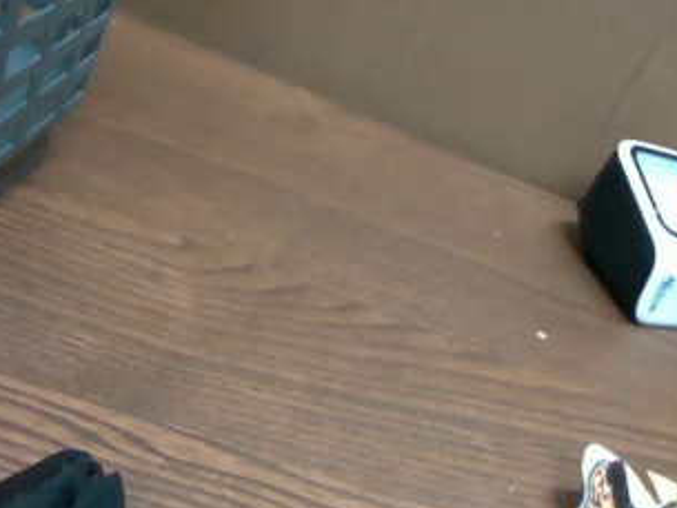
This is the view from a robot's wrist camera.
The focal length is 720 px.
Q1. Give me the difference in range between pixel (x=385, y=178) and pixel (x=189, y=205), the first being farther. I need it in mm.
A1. 107mm

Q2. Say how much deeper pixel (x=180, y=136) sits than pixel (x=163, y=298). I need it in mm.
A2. 125mm

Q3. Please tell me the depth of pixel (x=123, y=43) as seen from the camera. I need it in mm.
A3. 558mm

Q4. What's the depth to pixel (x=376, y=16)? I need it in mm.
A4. 575mm

